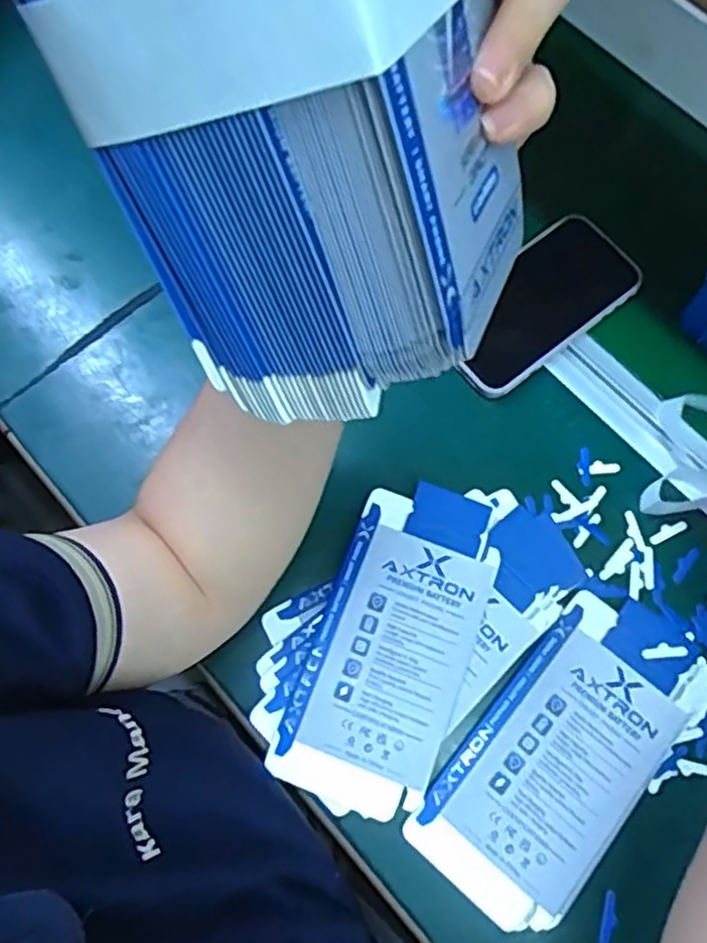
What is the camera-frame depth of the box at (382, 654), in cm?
41.8
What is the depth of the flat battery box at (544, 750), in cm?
40.4
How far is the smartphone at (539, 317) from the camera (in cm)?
48.9
